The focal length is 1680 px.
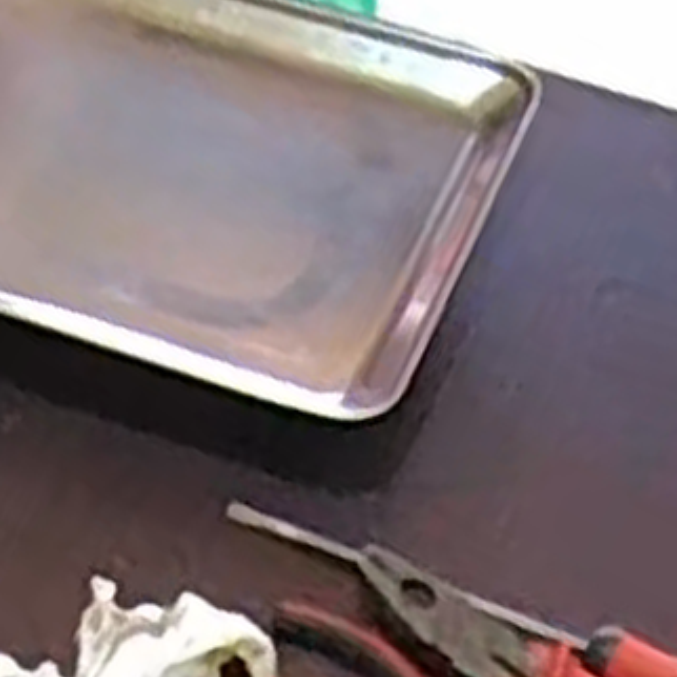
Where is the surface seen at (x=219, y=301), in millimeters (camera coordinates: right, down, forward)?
(-51, -16, 720)

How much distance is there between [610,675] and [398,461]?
0.439ft

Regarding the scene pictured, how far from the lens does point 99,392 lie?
70.0 centimetres

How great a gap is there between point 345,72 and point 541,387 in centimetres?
17.7

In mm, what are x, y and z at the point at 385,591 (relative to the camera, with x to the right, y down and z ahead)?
(18, 94, 622)

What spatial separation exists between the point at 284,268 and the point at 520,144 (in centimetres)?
13.4

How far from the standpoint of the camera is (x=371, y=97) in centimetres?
78.5

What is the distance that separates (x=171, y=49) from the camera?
796 mm

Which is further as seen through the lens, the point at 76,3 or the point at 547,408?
the point at 76,3

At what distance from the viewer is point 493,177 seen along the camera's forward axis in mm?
772

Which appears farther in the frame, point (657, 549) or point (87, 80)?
point (87, 80)

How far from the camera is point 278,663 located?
0.604 metres

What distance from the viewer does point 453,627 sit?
2.019 ft

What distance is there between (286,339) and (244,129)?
0.400 feet

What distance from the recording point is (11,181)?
0.752 meters

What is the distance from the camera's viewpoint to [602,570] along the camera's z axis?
0.688 m

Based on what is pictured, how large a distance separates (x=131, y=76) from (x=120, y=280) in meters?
0.118

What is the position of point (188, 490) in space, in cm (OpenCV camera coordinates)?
(-6.1, 6.2, 68.4)

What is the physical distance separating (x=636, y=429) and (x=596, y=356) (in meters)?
0.038

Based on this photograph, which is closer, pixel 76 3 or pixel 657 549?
pixel 657 549

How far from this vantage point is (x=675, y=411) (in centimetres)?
73.7
